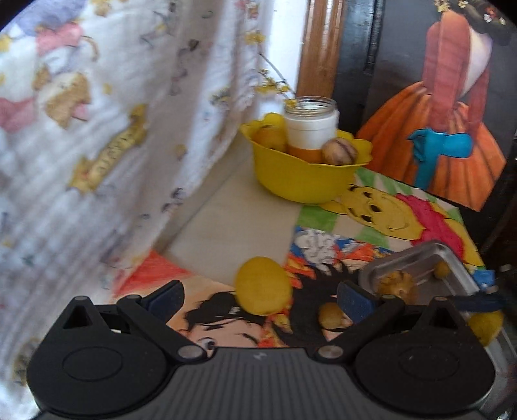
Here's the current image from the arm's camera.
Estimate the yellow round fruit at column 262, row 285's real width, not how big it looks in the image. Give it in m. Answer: 0.053
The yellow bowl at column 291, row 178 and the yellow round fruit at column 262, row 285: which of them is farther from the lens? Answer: yellow bowl
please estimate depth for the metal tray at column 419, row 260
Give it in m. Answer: 0.306
